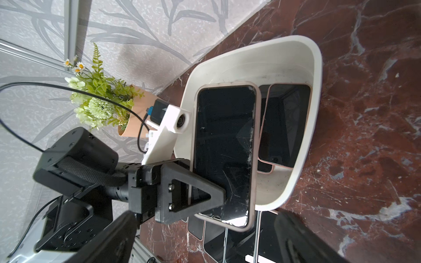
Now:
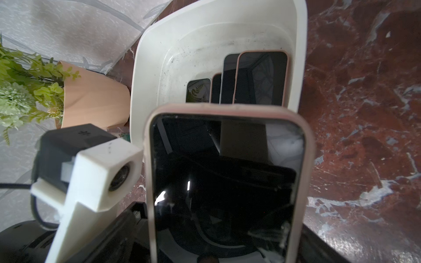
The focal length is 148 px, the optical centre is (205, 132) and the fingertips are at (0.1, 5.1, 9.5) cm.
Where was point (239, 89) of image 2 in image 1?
[270, 112]
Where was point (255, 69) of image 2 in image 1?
[286, 99]
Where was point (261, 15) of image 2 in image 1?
[289, 58]
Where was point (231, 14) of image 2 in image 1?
[265, 57]
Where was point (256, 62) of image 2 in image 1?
[286, 93]
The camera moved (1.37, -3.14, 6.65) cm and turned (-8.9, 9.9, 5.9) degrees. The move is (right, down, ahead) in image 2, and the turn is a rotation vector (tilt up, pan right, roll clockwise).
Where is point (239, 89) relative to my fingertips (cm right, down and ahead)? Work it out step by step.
In image 1: (270, 112)
Lens distortion: small
Without the rotation = (270, 112) rotated by (8.9, -9.9, -5.9) degrees = (240, 85)
Disparity in y = 85 - 89 = -4 px, too small to triangulate
Depth ≈ 23.0 cm
Right of the camera ≈ 5.3 cm
Down from the camera ≈ -6.2 cm
Offset = (right, down, depth) - fingertips = (5.3, -6.2, 23.0) - (0.1, 5.1, 9.5) = (5.2, -11.3, 13.5) cm
Is that point where the fingertips would close? no
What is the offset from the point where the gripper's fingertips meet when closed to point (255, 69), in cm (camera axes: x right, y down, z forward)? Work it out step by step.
In image 1: (286, 99)
Lens distortion: small
Without the rotation = (286, 99) rotated by (8.9, -9.9, -5.9) degrees = (254, 70)
Disparity in x = 254 - 255 = -1 px, too small to triangulate
Depth ≈ 22.2 cm
Right of the camera ≈ 7.5 cm
Down from the camera ≈ -8.8 cm
Offset = (right, down, depth) - fingertips = (7.5, -8.8, 22.2) - (0.1, 5.1, 9.5) = (7.4, -13.9, 12.7) cm
Is that point where the fingertips would close? no
